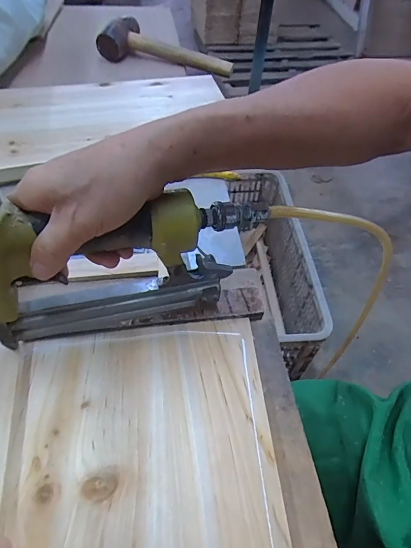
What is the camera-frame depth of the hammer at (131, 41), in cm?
79.2
